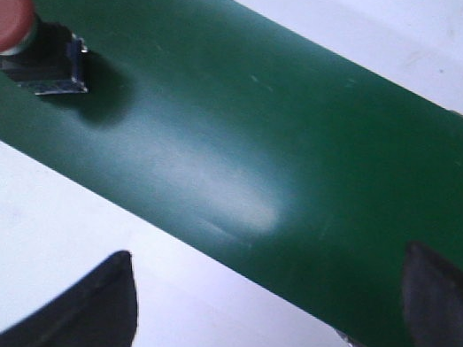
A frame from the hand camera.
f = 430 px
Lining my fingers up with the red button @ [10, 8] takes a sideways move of 12 centimetres left.
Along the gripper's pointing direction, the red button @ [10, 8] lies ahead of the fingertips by 10 centimetres.
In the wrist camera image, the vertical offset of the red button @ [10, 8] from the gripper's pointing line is 7 centimetres up.
